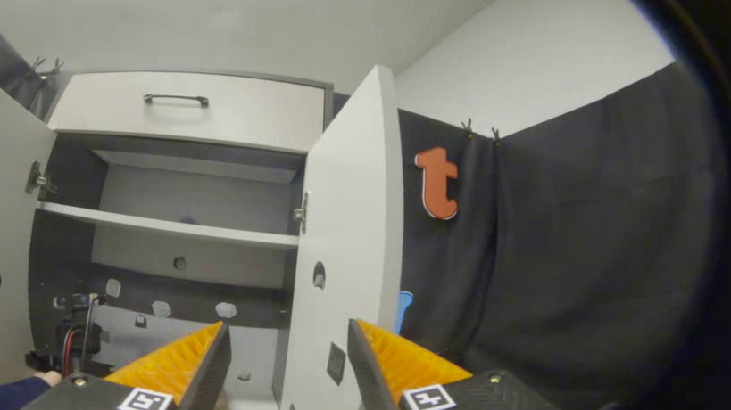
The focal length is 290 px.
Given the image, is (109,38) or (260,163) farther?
(109,38)

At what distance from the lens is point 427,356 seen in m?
0.11

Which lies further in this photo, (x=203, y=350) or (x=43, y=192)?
(x=43, y=192)

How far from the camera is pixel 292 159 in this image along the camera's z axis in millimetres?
476

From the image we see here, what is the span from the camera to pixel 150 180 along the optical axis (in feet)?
1.85

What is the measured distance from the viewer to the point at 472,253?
96.3 centimetres

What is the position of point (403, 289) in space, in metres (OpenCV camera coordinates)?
(0.126, 0.284, 0.831)

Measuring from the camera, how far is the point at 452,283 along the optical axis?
0.91m

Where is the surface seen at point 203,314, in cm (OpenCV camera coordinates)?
(-36.8, 30.2, 55.2)

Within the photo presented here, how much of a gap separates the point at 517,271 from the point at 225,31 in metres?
2.40

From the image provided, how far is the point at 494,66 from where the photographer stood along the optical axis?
143.9 cm

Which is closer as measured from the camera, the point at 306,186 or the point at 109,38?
the point at 306,186

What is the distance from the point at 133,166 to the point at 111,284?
35.7cm

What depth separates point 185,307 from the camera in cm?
53.8

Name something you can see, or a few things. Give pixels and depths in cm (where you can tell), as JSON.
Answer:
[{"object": "shelf", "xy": [170, 227], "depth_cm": 33.1}, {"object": "dark handle", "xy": [175, 99], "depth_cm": 37.2}, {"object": "blue sleeve", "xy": [1, 397]}]

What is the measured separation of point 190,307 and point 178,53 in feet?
7.35

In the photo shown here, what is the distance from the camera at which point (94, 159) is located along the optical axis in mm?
428

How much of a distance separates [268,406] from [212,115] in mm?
712
